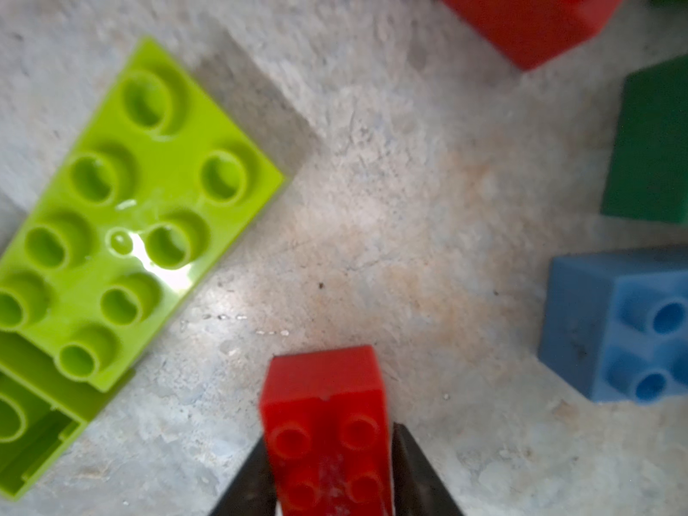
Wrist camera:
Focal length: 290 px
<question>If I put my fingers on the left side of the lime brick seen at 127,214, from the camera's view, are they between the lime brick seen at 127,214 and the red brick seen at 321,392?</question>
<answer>no</answer>
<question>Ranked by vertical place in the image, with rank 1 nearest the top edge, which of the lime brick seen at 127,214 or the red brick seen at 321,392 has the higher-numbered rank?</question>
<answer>the red brick</answer>
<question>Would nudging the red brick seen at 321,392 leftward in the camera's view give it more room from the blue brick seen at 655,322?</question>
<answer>yes</answer>
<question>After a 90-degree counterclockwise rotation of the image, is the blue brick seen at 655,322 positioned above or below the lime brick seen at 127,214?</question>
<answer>above</answer>
